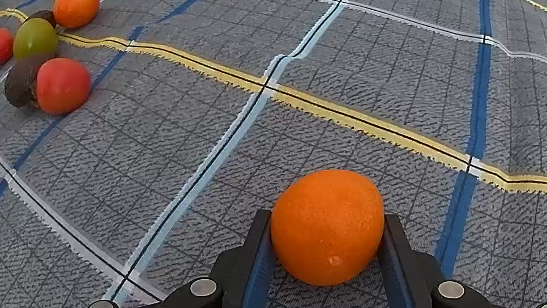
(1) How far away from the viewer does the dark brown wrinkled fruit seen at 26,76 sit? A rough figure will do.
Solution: From the viewpoint of this photo, the dark brown wrinkled fruit seen at 26,76 is 6 inches away.
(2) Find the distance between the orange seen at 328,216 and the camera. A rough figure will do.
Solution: The orange seen at 328,216 has a depth from the camera of 4 inches.
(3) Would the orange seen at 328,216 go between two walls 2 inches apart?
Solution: Yes.
